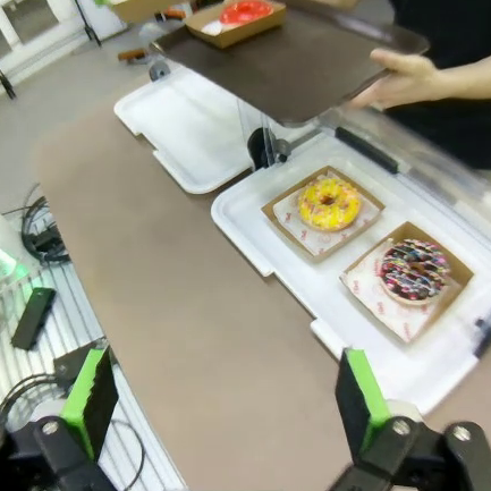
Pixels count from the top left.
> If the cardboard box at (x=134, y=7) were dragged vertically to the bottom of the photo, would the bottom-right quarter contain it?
no
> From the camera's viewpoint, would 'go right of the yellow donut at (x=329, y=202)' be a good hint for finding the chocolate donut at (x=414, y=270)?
yes
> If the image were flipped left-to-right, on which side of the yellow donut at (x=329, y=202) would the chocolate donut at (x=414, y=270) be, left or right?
left
